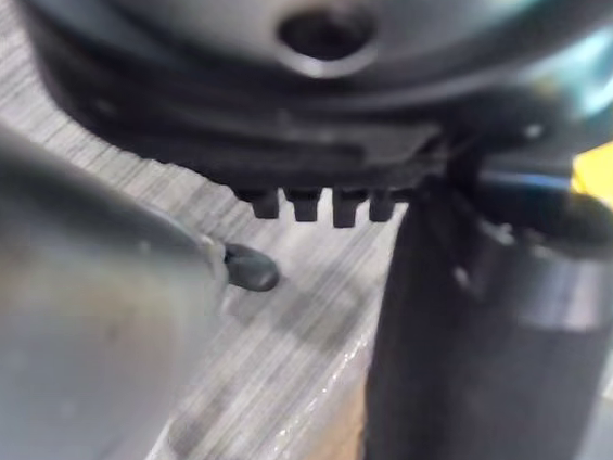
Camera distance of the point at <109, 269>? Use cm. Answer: Maybe 8.8cm.
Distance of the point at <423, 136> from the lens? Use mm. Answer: Around 53mm.
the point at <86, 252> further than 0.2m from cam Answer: No.
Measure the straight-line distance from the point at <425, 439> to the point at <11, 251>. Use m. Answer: roughly 0.088m
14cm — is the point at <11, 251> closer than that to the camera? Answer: Yes.
